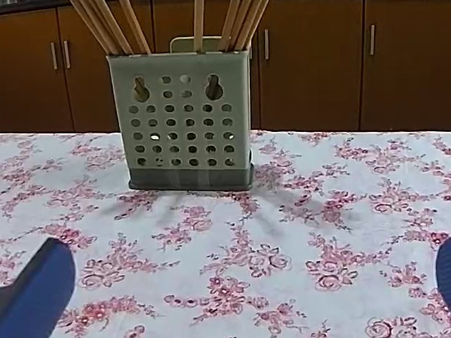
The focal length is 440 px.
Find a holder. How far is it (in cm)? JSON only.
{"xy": [180, 102], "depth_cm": 40.4}
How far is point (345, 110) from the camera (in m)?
1.63
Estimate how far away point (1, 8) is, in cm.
150.8
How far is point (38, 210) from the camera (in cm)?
40.0
